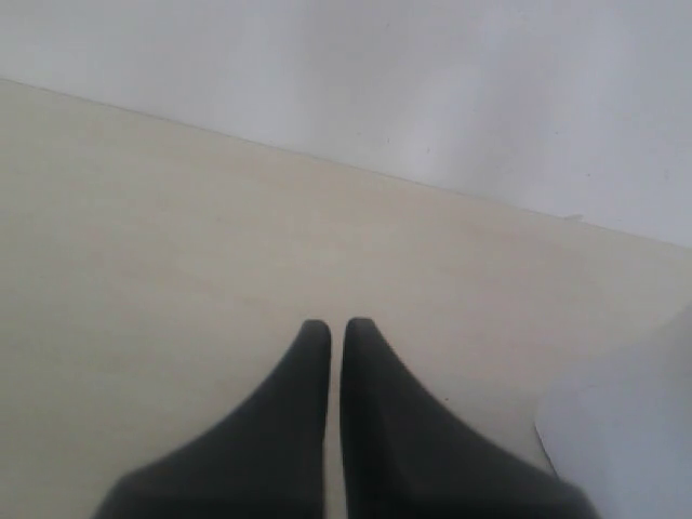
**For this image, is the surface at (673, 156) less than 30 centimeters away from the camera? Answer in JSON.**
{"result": false}

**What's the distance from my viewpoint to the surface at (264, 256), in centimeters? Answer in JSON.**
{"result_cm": 49.4}

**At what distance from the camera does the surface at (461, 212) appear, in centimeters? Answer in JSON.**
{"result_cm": 68.4}

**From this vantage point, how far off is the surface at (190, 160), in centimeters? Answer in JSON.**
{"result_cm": 61.7}

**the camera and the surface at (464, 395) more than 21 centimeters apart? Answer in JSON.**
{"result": true}

